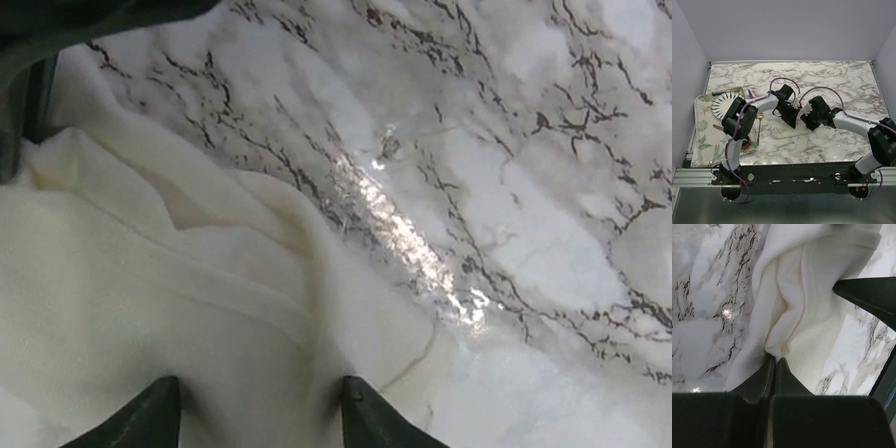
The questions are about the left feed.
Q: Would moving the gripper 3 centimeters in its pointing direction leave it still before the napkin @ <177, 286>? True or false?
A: False
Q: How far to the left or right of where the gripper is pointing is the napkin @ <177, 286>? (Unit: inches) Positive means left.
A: 0.8
